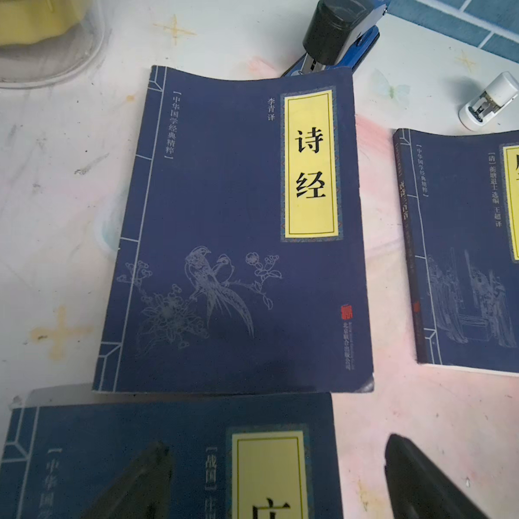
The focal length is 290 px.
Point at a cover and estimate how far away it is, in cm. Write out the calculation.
Position in the image: (237, 310)
Opposite edges: (122, 229), (362, 231)
Apparent size = sqrt((362 - 122)^2 + (231 - 229)^2) = 240 px
Actual size ≈ 12.6 cm
Distance from the camera = focal length * actual size / apparent size = 290 * 12.6 / 240 = 15.2 cm
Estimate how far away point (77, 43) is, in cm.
16.6
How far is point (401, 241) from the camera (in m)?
0.213
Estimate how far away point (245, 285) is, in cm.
15.4
